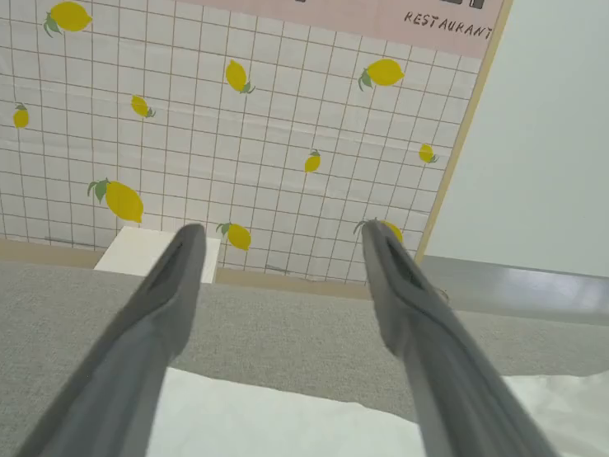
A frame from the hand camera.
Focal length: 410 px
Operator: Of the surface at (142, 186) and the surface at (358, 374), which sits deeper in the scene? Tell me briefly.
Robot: The surface at (142, 186) is more distant.
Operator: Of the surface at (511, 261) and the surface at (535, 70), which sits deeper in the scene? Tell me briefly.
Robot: The surface at (511, 261) is more distant.
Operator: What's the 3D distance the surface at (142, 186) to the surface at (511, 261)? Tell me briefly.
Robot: It's about 107.9 cm.
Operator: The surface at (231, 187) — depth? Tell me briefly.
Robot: Estimated at 87.4 cm.
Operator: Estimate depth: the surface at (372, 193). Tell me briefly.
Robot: Close to 91.3 cm.
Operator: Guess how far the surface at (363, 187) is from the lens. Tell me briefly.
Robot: 90.5 cm from the camera.
